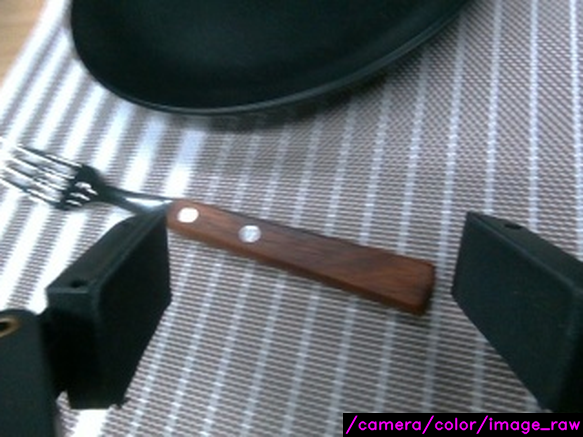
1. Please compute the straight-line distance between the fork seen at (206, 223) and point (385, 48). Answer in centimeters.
~8.9 cm.
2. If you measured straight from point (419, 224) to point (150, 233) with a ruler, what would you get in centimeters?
~9.0 cm.
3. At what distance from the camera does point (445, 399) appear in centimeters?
~11.4 cm.
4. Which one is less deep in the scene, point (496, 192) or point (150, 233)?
Point (150, 233).
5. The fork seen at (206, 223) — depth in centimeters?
~14.6 cm.
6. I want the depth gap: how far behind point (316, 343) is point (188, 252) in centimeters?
~2.5 cm.
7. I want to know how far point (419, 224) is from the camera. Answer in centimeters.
~13.6 cm.
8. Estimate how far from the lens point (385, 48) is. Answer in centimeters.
~14.0 cm.
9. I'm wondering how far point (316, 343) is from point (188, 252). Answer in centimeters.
~6.0 cm.
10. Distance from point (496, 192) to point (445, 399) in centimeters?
~6.8 cm.
